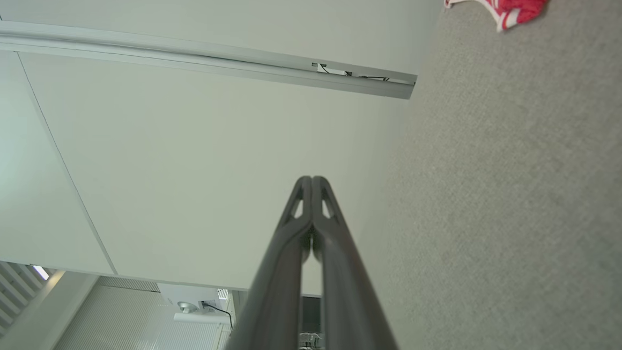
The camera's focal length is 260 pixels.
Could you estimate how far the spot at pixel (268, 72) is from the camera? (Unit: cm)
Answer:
64.0 centimeters.
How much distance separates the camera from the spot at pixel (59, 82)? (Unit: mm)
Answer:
664 millimeters.
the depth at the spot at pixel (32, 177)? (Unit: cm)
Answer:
86.7 centimeters.
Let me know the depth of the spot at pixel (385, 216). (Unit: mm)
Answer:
393 millimeters.
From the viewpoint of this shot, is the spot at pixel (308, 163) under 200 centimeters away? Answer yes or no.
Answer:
Yes.
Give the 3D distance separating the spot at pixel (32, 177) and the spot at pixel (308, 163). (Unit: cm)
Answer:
94.9 centimeters.
